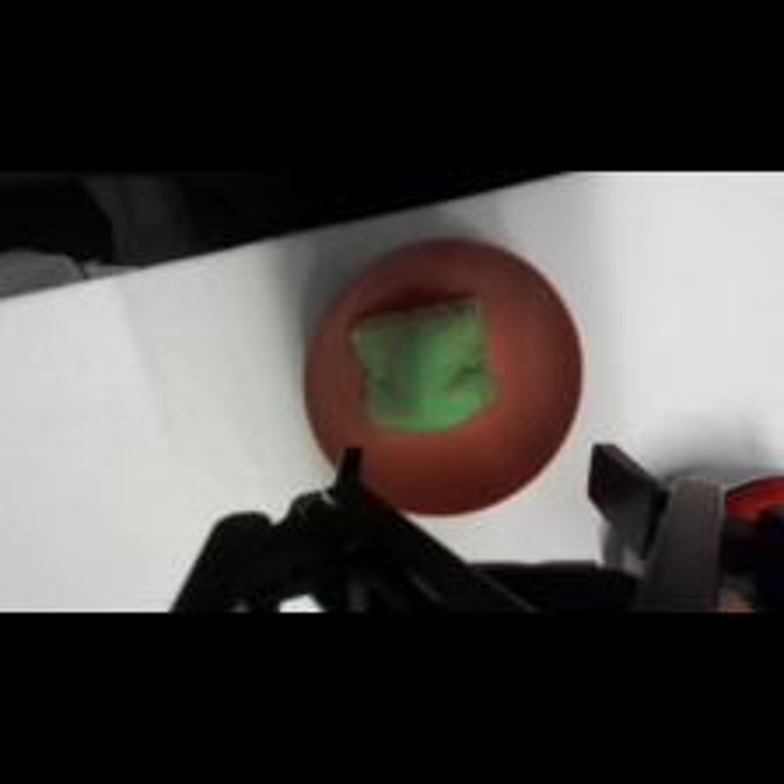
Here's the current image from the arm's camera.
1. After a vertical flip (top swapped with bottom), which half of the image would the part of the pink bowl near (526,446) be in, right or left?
Right
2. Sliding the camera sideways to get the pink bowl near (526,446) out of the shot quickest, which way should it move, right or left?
Left
